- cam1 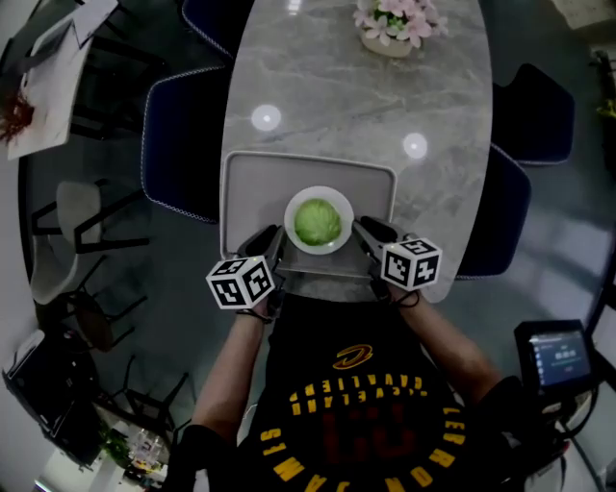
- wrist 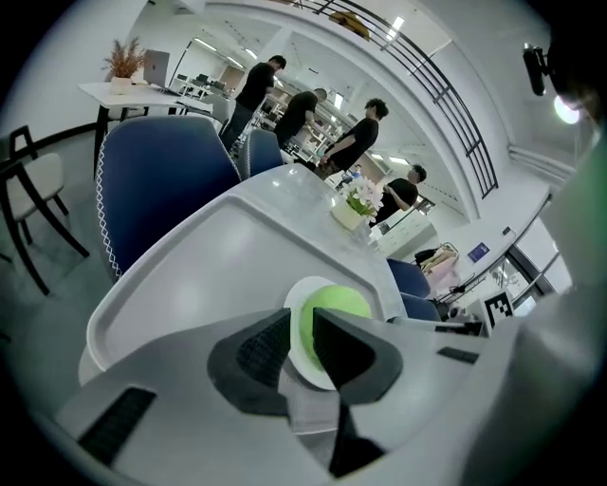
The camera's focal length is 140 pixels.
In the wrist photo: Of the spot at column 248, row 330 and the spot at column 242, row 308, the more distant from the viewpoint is the spot at column 242, row 308.
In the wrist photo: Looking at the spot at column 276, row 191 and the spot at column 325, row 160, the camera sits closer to the spot at column 276, row 191.
